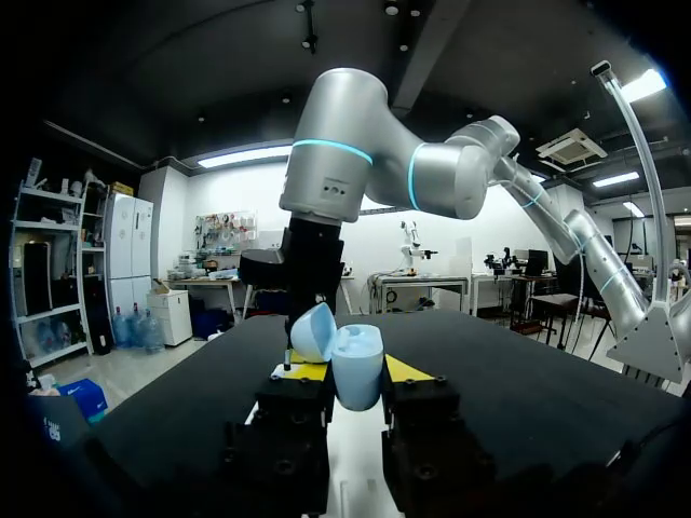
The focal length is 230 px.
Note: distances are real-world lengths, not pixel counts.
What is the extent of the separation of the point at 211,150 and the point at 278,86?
1.349m

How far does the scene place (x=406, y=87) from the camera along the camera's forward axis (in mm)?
1927

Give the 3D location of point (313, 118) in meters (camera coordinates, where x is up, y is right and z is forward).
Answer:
(0.164, -0.051, 0.200)

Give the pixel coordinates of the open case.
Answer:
(356,353)

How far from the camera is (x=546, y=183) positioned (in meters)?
3.353

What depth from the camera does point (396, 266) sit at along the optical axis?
3.095m

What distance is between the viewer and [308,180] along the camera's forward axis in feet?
0.695

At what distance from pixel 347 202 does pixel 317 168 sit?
0.047m

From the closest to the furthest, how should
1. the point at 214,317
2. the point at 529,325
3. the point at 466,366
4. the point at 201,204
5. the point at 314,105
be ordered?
the point at 314,105 < the point at 466,366 < the point at 214,317 < the point at 529,325 < the point at 201,204

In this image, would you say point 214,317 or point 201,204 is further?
point 201,204

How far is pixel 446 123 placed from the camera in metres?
2.685

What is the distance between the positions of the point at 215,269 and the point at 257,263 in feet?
10.906

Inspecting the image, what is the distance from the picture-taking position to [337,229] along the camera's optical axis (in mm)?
250

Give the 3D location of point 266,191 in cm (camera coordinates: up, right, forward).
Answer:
(117.9, -140.0, 299.9)

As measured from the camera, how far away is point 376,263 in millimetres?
3079

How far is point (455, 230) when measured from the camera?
317.4 centimetres

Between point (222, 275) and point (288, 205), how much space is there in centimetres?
277.0

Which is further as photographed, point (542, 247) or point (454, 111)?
point (542, 247)
